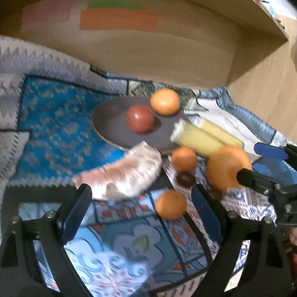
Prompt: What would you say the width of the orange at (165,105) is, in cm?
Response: Approximately 6.4cm.

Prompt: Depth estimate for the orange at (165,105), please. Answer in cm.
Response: It's about 27.2cm away.

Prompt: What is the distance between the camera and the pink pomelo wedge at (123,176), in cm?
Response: Looks like 14.8cm.

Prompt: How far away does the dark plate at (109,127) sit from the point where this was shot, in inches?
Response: I'd say 9.5in.

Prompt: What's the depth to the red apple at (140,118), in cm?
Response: That's 22.3cm.

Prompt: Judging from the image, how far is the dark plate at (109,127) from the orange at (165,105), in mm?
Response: My estimate is 119mm.

